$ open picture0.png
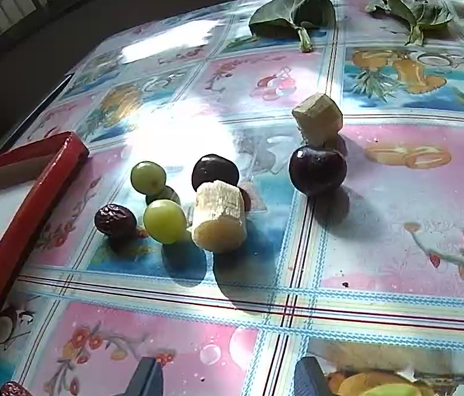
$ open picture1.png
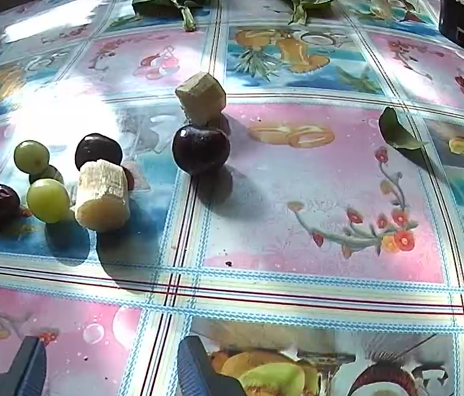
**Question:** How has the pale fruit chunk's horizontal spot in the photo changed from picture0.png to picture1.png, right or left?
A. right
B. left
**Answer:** B

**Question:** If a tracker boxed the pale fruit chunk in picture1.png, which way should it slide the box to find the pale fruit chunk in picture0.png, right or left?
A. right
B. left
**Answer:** A

